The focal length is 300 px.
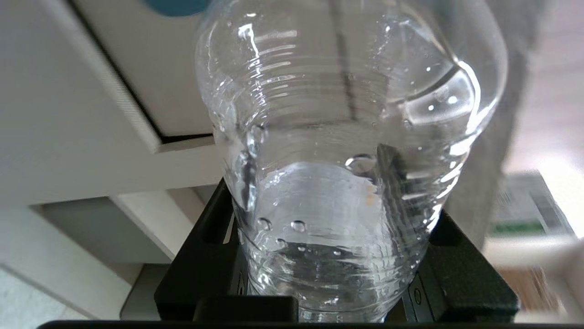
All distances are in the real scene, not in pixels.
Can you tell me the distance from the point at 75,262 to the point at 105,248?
144mm

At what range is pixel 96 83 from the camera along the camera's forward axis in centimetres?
25.7

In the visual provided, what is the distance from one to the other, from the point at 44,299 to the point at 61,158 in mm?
572

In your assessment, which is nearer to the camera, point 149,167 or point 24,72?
point 24,72

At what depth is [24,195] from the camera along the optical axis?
366 mm

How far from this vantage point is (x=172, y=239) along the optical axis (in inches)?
20.28

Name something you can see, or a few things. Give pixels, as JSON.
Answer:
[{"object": "bottle", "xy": [337, 137]}]

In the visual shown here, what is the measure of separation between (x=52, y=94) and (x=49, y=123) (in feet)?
0.12

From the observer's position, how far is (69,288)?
2.367ft

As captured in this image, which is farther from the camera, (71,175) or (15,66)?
(71,175)

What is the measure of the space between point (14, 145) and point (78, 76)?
0.433 feet

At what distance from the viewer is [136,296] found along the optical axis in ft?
2.85

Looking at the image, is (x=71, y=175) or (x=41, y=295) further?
(x=41, y=295)

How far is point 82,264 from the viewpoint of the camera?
756 mm

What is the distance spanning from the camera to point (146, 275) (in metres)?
0.92

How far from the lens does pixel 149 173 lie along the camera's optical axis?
32.0 cm

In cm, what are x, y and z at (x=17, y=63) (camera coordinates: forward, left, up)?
(24.5, 22.6, 8.6)

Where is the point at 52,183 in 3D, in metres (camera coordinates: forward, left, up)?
(0.345, 0.278, -0.017)
